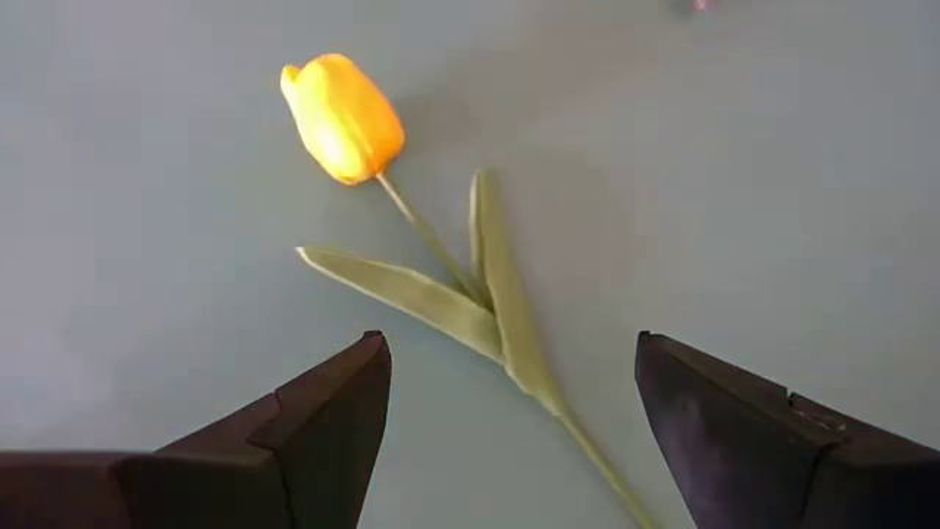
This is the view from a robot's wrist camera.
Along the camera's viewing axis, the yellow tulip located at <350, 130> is 7 inches out.
